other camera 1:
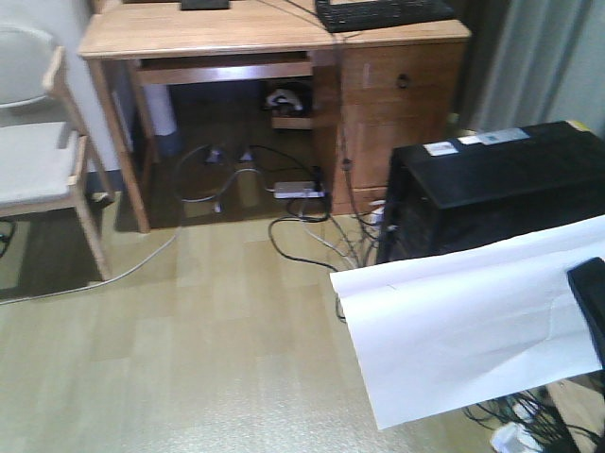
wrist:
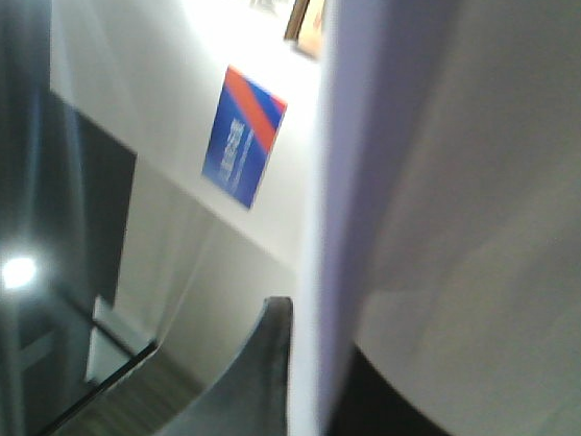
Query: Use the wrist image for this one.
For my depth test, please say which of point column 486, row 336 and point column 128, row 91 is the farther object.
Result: Point column 128, row 91.
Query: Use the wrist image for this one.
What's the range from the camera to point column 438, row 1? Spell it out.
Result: Twenty centimetres.
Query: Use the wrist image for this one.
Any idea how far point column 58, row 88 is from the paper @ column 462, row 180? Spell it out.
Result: Two hundred sixty-two centimetres.
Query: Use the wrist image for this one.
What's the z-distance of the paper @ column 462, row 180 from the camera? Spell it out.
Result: Thirty centimetres.
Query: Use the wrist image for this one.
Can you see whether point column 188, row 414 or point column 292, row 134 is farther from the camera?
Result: Point column 292, row 134.
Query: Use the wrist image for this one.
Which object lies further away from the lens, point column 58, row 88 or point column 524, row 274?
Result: Point column 58, row 88.
